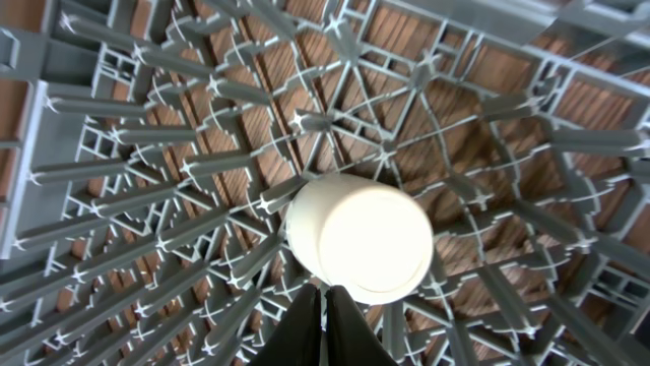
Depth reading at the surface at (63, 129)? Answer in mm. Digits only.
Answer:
274
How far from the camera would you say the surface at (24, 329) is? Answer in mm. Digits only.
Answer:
332
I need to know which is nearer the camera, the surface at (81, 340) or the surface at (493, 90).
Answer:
surface at (493, 90)
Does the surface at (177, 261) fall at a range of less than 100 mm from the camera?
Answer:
No.
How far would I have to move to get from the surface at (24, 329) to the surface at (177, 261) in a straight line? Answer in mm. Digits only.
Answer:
183
